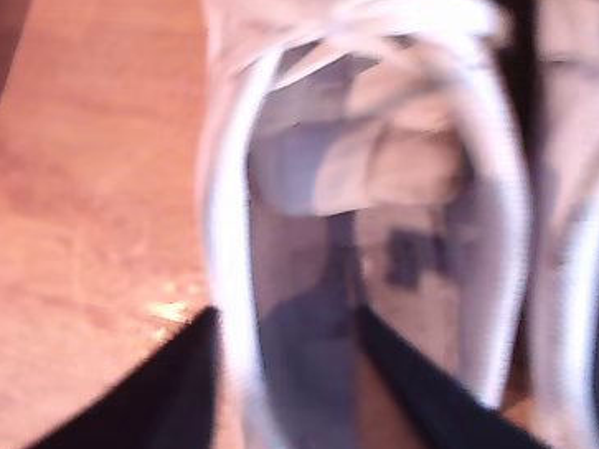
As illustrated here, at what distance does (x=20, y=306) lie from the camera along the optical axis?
0.297 metres

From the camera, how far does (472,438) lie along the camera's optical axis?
90 millimetres

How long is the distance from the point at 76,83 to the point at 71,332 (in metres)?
0.098

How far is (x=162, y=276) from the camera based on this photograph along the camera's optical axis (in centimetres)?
28.7

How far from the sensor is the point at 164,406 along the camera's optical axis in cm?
9.5

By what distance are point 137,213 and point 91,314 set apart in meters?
0.043

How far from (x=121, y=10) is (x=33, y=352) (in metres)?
0.139

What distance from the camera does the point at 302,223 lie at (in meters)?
0.219

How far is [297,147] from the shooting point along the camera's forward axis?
0.217m

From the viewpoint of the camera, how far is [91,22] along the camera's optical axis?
11.44 inches

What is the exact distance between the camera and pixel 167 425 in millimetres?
94

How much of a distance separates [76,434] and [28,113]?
0.234m

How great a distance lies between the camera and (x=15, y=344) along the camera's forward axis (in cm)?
29.8

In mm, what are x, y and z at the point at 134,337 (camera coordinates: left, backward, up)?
(63, -290, -43)

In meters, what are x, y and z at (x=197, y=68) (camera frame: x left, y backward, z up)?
(0.039, -0.284, 0.060)

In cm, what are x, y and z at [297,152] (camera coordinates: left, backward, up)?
(0.0, -21.7, 2.1)
